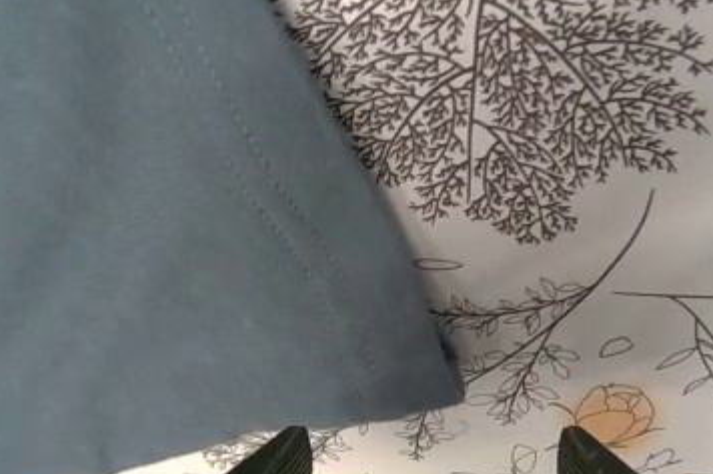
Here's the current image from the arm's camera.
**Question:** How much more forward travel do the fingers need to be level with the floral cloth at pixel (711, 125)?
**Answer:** 24 millimeters

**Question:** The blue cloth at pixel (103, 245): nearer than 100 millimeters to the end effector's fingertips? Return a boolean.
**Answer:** true

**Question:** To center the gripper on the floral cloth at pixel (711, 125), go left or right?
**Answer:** right

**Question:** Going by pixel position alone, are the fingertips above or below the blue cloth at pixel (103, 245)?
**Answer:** below

